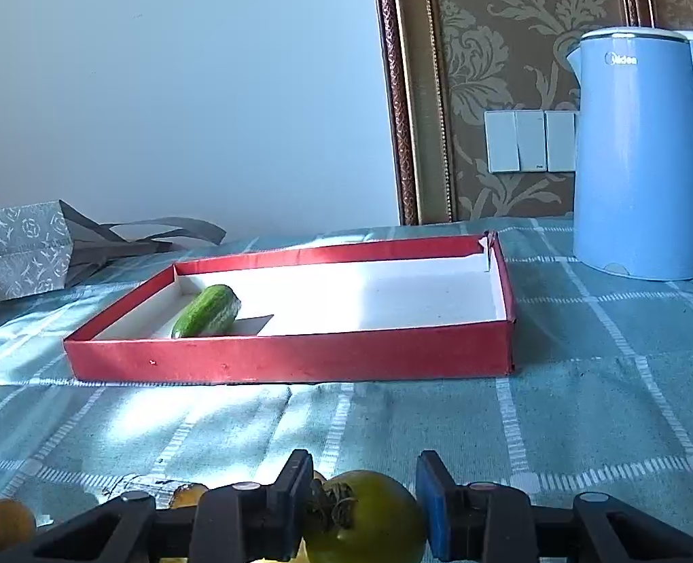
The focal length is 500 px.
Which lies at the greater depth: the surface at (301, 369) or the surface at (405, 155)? The surface at (405, 155).
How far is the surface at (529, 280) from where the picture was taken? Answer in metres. 0.426 m.
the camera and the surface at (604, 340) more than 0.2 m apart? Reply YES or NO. YES.
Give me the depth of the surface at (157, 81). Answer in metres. 0.775 m.
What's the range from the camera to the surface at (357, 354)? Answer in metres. 0.291 m.
